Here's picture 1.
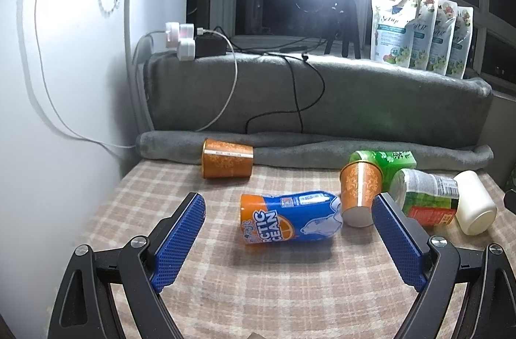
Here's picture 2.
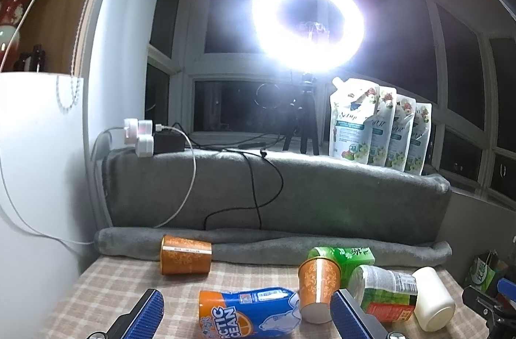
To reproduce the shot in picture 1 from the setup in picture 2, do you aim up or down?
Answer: down
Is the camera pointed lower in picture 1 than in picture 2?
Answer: yes
